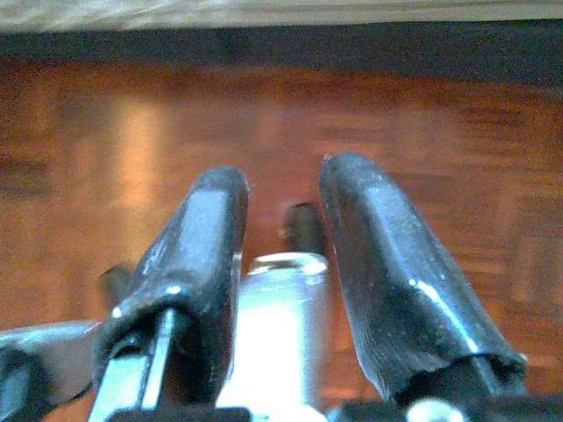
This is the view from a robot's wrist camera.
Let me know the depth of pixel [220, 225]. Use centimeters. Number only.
6.5
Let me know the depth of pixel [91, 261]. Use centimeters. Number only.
70.1
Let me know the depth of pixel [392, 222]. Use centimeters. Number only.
6.3
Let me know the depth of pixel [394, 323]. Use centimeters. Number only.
6.1
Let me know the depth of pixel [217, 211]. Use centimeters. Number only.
6.7
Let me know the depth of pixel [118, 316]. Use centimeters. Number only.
6.1
